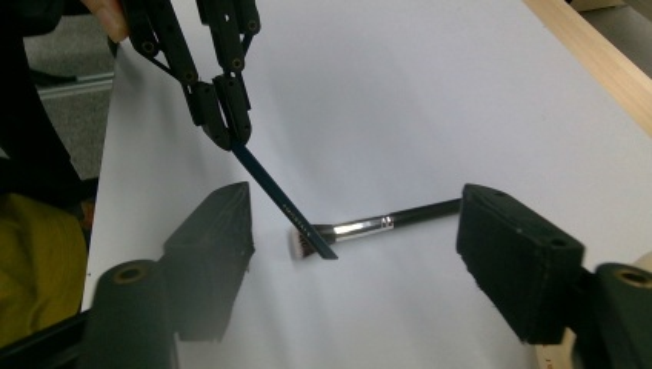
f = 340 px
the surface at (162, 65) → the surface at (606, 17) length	79.7 inches
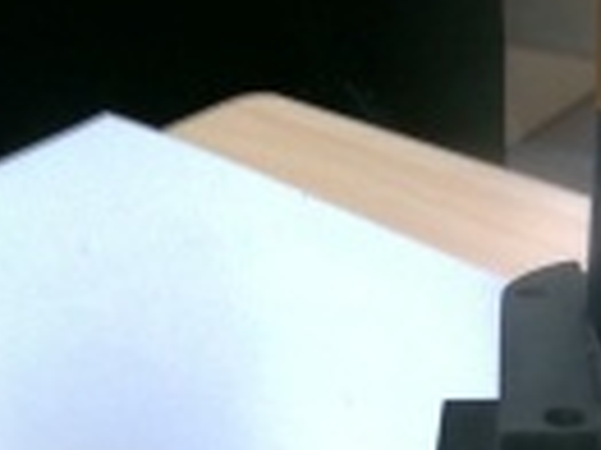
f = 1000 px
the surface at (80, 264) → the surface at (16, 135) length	20.3 inches
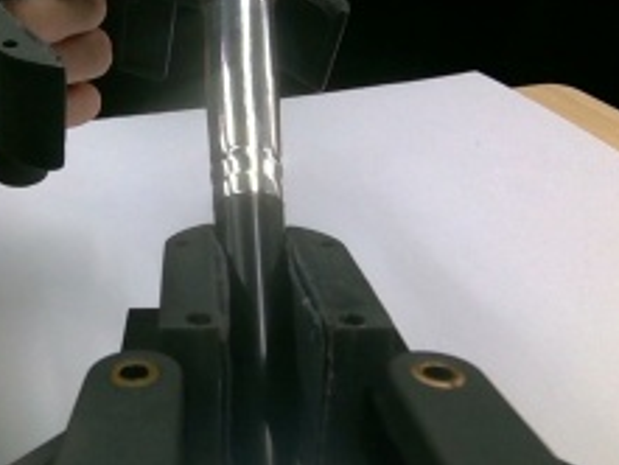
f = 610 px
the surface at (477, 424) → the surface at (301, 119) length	19.5 inches
